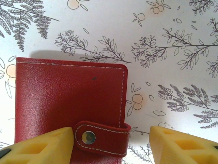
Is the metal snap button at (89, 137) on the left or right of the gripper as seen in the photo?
Left
